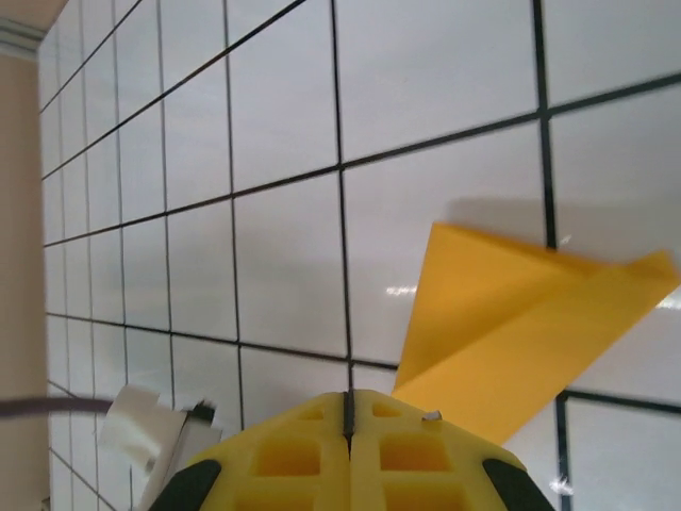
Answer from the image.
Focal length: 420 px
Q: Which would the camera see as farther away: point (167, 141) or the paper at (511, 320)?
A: Point (167, 141)
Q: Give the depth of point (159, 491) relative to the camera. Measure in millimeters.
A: 139 millimeters
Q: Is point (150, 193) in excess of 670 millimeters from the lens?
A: No
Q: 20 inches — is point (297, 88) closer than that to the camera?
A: Yes
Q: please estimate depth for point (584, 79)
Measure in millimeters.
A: 141 millimeters
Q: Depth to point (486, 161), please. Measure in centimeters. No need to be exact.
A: 17 centimeters
